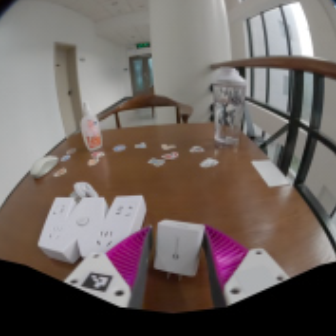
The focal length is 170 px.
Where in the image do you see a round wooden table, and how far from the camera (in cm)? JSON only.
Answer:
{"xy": [245, 201], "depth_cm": 25.0}

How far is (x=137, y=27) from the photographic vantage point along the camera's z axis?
3716mm

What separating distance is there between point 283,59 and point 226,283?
594mm

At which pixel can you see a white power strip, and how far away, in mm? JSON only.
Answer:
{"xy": [124, 219], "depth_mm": 198}

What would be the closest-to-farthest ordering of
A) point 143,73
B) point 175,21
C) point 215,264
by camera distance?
point 215,264 < point 175,21 < point 143,73

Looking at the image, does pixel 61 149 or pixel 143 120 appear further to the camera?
pixel 143 120

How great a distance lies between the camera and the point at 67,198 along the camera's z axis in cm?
23.6

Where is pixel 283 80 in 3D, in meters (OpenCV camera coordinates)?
(3.454, -2.593, 3.512)

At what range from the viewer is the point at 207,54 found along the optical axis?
46.34 inches

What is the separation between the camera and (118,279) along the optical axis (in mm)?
73

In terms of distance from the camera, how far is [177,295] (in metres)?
0.138

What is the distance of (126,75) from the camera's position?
21.143 ft

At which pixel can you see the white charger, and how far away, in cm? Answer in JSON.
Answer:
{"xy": [179, 247], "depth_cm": 13.9}

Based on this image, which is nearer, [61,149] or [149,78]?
[61,149]

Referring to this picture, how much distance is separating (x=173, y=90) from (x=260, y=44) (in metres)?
5.341

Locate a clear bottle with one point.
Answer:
(228, 107)

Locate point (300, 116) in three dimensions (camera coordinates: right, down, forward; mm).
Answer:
(429, -162, 386)

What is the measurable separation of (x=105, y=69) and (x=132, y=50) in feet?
7.921

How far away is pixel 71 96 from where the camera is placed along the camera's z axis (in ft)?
10.008

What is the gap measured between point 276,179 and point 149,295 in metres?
0.307

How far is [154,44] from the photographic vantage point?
1.304 m
